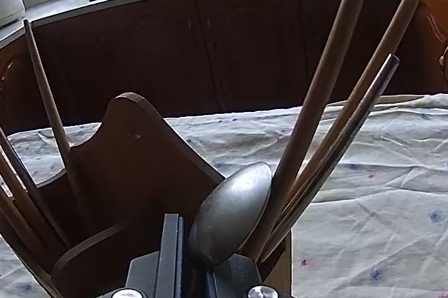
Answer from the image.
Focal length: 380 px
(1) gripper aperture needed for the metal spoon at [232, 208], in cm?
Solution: 1.6 cm
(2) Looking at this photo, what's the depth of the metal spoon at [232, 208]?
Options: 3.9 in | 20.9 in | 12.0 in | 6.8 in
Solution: 3.9 in
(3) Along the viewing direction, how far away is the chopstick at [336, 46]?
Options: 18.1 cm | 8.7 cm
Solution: 8.7 cm
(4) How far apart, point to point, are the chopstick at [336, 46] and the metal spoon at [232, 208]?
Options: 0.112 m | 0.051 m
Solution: 0.051 m
